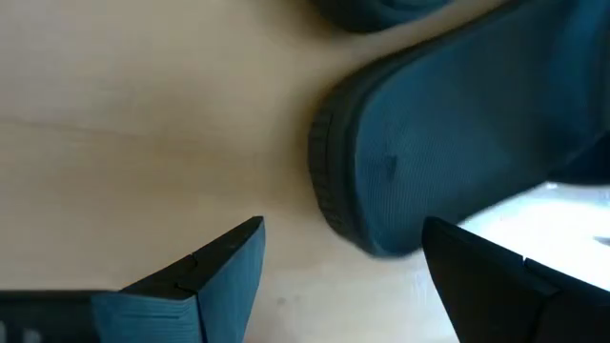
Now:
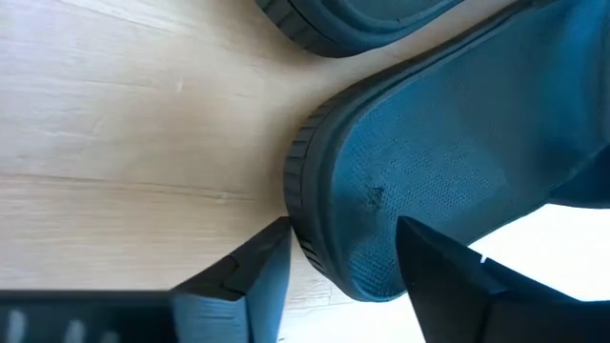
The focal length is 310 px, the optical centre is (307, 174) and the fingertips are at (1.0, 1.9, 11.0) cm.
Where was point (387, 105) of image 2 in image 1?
[400, 83]
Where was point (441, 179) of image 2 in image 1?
[450, 156]
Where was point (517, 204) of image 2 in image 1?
[518, 182]
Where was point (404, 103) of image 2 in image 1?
[415, 82]
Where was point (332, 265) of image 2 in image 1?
[352, 225]
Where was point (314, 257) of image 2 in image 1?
[335, 218]
